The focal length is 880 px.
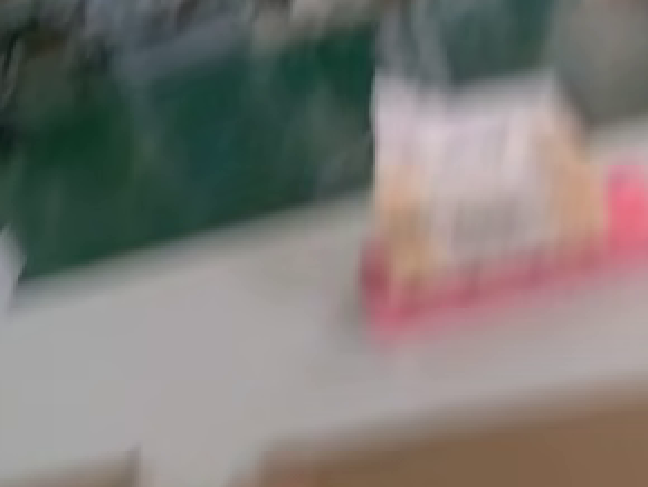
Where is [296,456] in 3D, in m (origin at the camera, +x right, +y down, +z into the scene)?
(-0.018, 0.135, 0.548)

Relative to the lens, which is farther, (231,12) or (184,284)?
(231,12)

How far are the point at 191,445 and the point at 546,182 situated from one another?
30.5 cm

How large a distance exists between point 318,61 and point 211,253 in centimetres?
399.8

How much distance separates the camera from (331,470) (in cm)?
51.5

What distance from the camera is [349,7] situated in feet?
6.322

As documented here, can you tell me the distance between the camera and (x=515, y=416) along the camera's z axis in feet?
1.672

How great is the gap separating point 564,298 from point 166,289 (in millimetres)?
401

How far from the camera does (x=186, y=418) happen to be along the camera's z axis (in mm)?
640

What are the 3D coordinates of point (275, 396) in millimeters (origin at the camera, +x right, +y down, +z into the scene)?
(-35, 111, 628)

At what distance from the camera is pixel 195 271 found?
0.868 metres

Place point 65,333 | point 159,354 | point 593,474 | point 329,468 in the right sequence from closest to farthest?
1. point 593,474
2. point 329,468
3. point 159,354
4. point 65,333

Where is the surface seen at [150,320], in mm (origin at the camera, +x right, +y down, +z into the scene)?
(-160, 72, 807)

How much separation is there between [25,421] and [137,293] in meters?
0.187

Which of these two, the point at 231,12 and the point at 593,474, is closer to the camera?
the point at 593,474

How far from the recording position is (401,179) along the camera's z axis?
63.0 cm

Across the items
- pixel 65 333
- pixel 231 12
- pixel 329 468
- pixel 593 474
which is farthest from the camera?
pixel 231 12

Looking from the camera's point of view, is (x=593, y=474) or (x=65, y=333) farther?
(x=65, y=333)

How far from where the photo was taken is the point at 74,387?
2.434ft

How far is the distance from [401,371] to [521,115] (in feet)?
0.694

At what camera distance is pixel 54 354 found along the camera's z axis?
813 mm

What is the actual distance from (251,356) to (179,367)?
0.219 ft

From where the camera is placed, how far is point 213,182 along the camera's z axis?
3626mm
